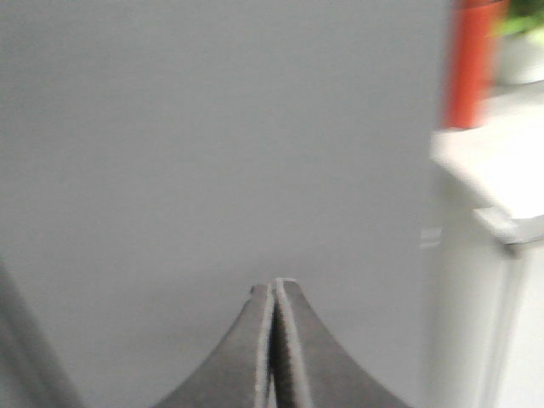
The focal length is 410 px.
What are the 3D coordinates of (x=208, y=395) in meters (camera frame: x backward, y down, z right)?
(-0.064, 0.031, -0.010)

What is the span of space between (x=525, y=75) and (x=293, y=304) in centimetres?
101.1

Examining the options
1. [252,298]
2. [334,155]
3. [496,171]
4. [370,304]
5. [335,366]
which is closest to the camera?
[335,366]

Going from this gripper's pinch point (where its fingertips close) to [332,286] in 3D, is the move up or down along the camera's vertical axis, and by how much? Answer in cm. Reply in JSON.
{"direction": "down", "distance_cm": 6.3}

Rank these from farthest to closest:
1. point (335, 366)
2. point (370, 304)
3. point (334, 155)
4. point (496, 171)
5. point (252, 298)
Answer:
1. point (496, 171)
2. point (370, 304)
3. point (334, 155)
4. point (252, 298)
5. point (335, 366)

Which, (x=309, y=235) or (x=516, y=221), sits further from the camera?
(x=516, y=221)

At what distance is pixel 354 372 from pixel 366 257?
0.36 meters

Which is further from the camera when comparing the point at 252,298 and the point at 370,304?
the point at 370,304

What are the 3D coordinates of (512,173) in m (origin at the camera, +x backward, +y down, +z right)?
(-0.592, -0.030, 0.334)

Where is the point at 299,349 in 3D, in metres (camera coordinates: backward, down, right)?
(-0.079, 0.029, 0.005)

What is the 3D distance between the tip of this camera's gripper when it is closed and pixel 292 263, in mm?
287

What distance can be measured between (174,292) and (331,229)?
161 millimetres

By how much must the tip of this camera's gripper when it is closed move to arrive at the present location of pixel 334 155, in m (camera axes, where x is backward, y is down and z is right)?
(-0.232, -0.065, 0.049)

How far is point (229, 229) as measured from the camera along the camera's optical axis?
368mm

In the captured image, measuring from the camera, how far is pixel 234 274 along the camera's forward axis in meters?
0.40

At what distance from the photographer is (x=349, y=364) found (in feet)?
0.24

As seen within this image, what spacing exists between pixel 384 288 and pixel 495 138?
0.41 metres

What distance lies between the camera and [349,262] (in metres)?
0.42

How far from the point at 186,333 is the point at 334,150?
9.35 inches

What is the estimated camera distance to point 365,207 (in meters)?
0.39

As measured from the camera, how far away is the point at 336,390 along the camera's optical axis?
0.215 feet

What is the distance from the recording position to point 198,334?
42.5cm

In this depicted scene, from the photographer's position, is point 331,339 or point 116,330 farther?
point 116,330

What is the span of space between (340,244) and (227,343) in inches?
13.04

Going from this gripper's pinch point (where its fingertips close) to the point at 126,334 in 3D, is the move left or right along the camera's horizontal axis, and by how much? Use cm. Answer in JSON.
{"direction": "left", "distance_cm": 14.7}

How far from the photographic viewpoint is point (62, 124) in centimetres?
29.2

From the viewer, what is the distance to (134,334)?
16.26 inches
